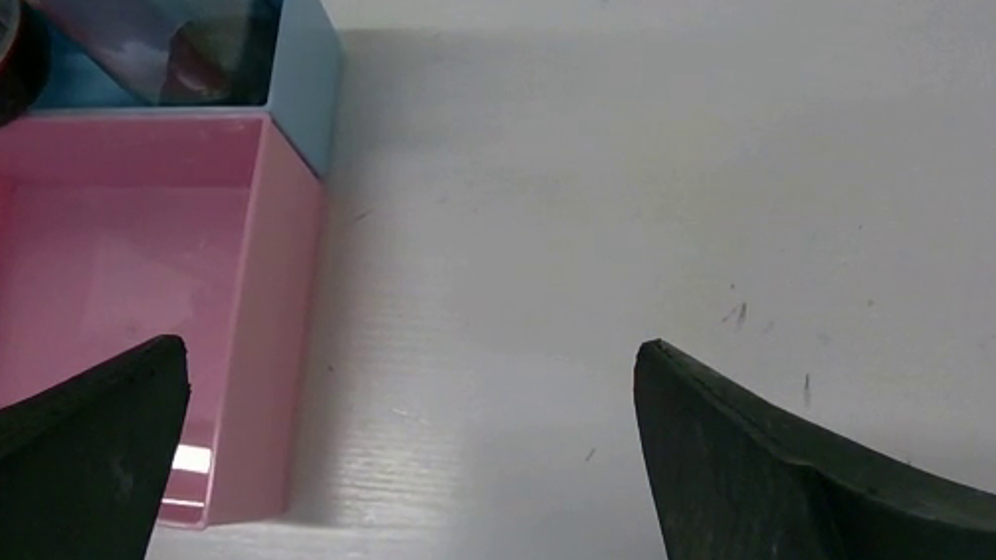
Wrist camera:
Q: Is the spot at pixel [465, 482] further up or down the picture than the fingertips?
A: Down
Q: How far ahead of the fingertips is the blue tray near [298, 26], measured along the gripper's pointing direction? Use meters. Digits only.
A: 0.192
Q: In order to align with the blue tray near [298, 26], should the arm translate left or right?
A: left
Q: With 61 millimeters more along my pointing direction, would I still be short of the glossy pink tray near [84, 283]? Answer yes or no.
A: Yes
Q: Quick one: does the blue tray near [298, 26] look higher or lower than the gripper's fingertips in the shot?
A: Higher
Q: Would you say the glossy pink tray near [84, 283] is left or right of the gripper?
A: left
